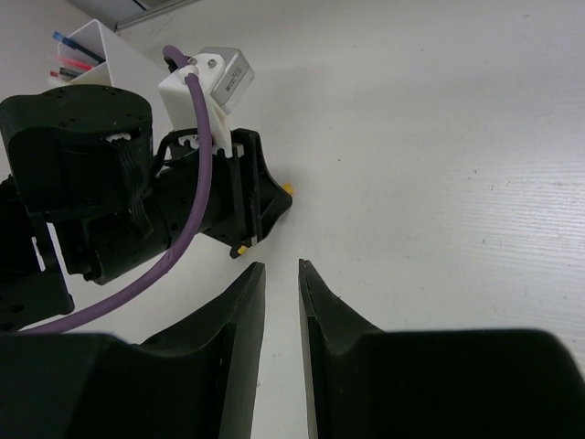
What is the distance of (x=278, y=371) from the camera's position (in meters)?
0.347

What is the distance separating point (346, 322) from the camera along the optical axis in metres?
0.083

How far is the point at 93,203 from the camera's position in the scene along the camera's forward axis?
19.0 centimetres

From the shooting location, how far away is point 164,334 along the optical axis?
0.077 metres

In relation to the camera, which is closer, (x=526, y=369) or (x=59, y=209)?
(x=526, y=369)

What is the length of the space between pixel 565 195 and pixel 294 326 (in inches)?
9.76

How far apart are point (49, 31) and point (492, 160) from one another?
0.790 meters

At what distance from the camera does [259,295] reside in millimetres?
116

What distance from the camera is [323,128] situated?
0.388 metres

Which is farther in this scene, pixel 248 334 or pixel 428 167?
pixel 428 167

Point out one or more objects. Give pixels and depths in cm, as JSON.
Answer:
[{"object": "white container", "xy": [135, 71], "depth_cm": 47.0}]

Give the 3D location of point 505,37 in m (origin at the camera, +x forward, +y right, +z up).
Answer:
(0.311, 0.183, 0.160)

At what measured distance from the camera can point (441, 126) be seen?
321 mm

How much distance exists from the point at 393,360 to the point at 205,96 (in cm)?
23.4

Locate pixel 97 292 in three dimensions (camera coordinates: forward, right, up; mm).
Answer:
(527, -289, -103)

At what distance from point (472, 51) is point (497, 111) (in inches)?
2.60

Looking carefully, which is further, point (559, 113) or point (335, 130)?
point (335, 130)

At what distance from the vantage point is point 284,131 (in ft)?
1.362
